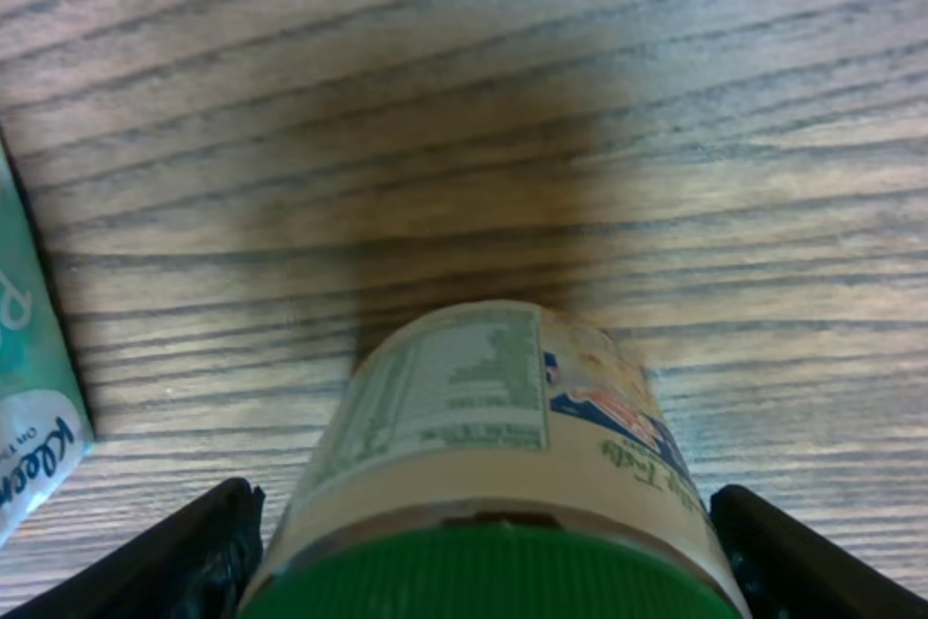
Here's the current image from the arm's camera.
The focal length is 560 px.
[request] Tell me if the teal packet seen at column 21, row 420 is further right than the fingers.
[reply] Nope.
[request] Quick one: in the hand's frame, is the teal packet up or down from the tool line, and how far in metres? Use a full sentence.
[reply] In the wrist camera image, the vertical offset of the teal packet from the gripper's pointing line is 0.011 meters up.
[request] What's the forward offset of the teal packet from the fingertips along the tool axis in metres? Use a full sentence.
[reply] For the fingertips to be even with the teal packet, the arm must advance 0.010 meters.
